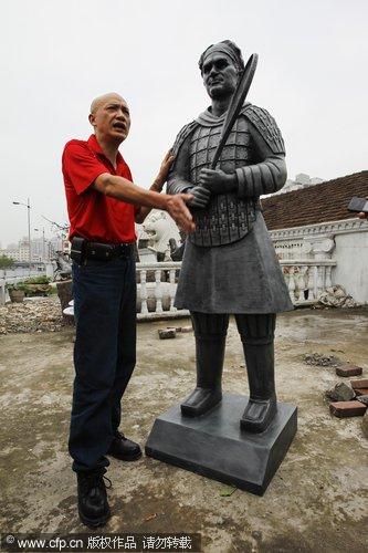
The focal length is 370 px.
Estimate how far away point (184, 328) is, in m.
5.69
